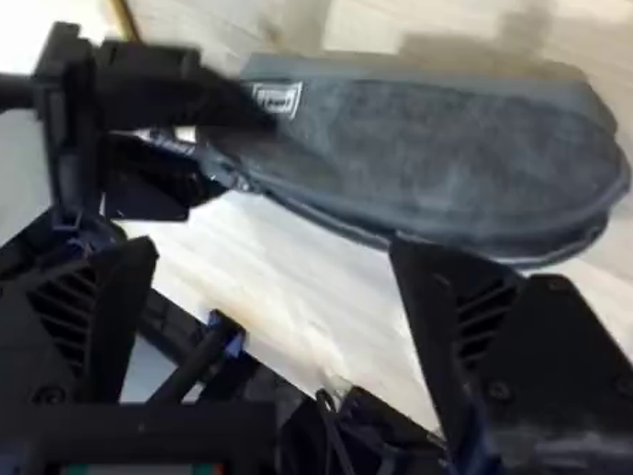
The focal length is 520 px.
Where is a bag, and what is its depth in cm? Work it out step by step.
Position in the image: (448, 150)
Endpoints: (203, 132), (628, 183)
Span in pixels = sqrt((628 - 203)^2 + (183 - 132)^2) = 428 px
Actual span: about 20.6 cm
Distance from the camera = focal length * actual span / span in pixels = 520 * 20.6 / 428 = 25.0 cm
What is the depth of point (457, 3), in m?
0.270
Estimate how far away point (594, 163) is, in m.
0.226
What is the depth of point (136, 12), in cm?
39.9
